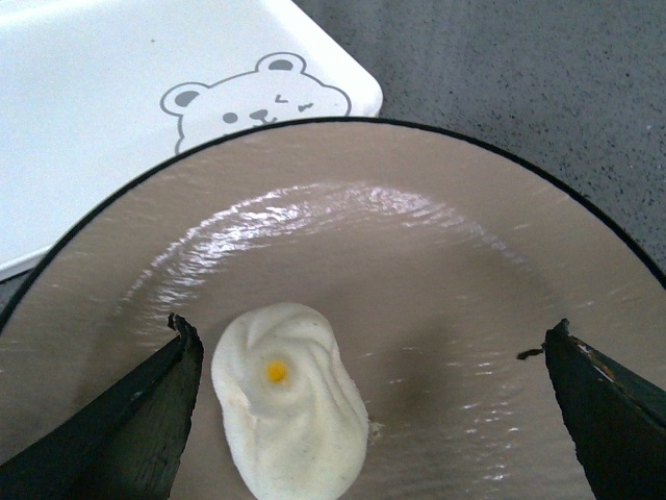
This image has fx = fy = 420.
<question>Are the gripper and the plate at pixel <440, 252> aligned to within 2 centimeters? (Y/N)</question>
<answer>N</answer>
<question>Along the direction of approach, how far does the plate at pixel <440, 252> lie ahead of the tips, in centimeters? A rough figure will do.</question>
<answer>7</answer>
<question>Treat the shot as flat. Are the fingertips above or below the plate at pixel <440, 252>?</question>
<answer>below</answer>
